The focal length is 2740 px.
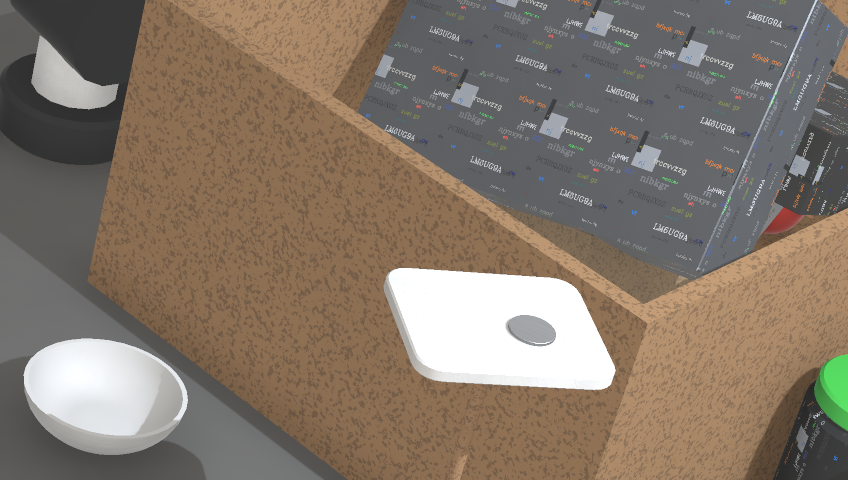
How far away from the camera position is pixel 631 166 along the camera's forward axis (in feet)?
5.628

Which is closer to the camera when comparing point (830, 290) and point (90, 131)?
point (830, 290)

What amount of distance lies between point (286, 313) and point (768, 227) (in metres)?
0.492

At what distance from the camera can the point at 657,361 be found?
1.518 metres

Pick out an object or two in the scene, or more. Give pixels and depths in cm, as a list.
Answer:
- coin [532,330]: 140.7 cm

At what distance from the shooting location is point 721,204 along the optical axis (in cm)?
167.7

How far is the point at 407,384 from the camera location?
5.302 ft

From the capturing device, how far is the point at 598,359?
140.2 cm

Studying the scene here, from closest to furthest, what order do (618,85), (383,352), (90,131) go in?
(383,352) → (618,85) → (90,131)

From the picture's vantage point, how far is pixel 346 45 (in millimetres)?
1846

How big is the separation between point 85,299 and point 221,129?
177 mm

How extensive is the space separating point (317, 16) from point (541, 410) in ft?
1.234

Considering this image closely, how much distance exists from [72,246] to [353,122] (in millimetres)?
304

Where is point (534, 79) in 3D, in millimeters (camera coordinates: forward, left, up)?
(1770, -72, 104)

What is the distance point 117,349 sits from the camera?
1.681 m

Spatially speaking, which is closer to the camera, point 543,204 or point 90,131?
point 543,204

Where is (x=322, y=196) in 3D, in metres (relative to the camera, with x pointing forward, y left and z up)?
(1.621, 0.060, 0.026)

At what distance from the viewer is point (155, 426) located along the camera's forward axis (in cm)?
165.6
